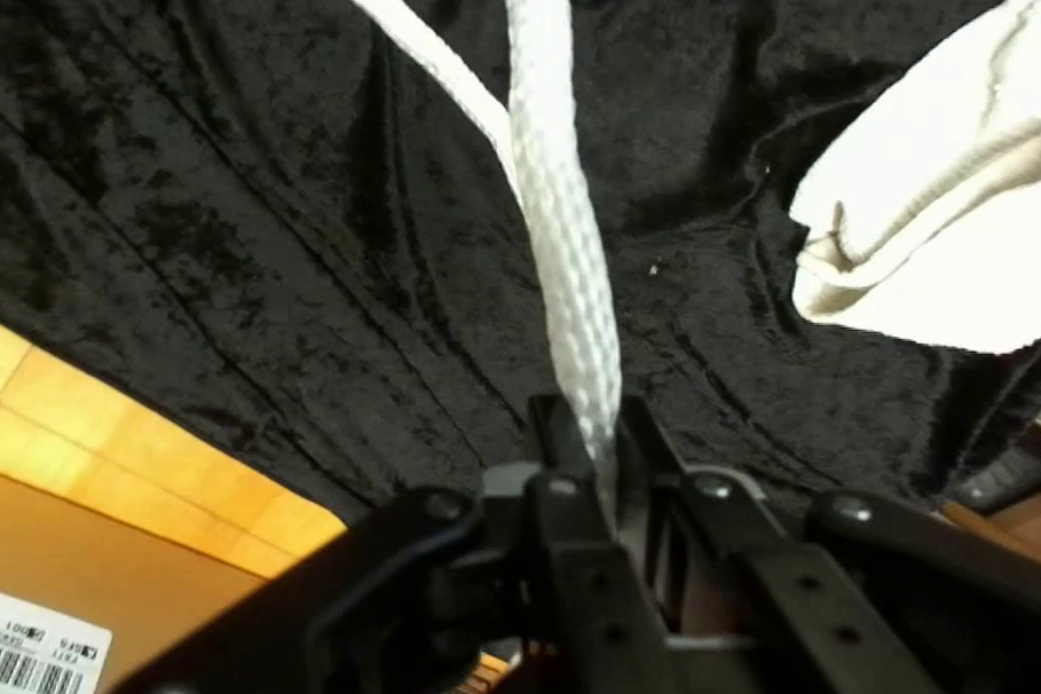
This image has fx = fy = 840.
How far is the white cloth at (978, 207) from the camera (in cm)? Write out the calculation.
Physical size ≈ 15.4 cm
Endpoints: (978, 18), (978, 351)
Size in pixels = 351 − 18 = 333 px
Distance = focal length × physical size / size in pixels = 840 × 15.4 / 333 = 38.8 cm
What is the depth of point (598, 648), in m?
0.085
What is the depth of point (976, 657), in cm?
10.6
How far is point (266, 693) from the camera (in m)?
0.086
